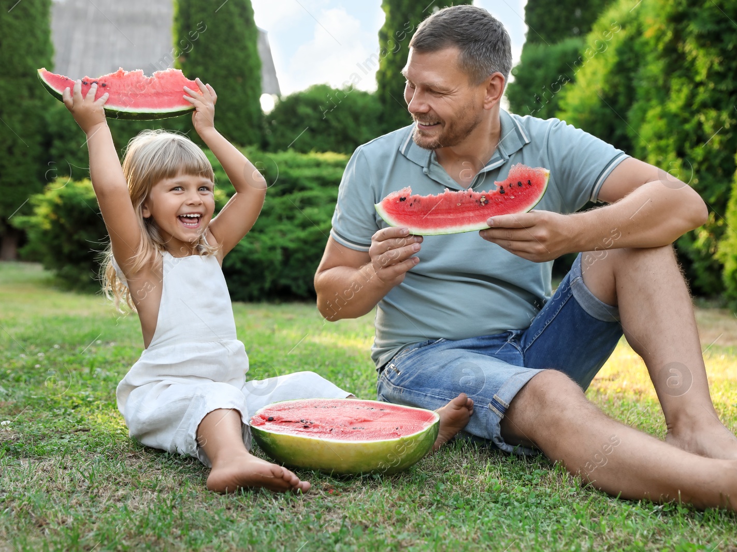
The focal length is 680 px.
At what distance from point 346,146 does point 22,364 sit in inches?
352

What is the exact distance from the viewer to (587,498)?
2.18 meters

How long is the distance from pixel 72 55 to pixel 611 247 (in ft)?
64.4

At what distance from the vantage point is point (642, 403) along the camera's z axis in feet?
11.9

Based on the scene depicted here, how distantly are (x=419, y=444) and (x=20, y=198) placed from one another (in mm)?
13095

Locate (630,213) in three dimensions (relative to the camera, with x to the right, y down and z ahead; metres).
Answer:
(0.96, -0.23, 2.52)

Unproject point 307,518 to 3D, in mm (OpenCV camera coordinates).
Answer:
(-179, 712, 2001)

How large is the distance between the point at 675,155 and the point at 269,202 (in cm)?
515

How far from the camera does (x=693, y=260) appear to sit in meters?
8.83

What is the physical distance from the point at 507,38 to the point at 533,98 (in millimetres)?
8889

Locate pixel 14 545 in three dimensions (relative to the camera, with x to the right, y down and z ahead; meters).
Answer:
(-0.95, 0.72, 1.82)

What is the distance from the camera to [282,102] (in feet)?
41.9

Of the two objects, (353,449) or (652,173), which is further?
(652,173)

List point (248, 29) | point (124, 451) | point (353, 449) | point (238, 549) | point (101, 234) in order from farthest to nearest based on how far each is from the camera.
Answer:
point (248, 29)
point (101, 234)
point (124, 451)
point (353, 449)
point (238, 549)

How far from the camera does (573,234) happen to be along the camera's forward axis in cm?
249

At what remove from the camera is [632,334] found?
2.48 metres

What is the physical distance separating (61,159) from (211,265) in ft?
37.6

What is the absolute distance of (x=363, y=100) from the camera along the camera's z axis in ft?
40.8

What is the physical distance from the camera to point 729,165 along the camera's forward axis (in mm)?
7566

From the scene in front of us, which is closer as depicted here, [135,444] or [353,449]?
[353,449]

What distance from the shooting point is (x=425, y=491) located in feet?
7.36

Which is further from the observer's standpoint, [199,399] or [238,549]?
[199,399]

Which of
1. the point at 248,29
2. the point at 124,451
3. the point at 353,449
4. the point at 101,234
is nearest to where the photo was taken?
the point at 353,449
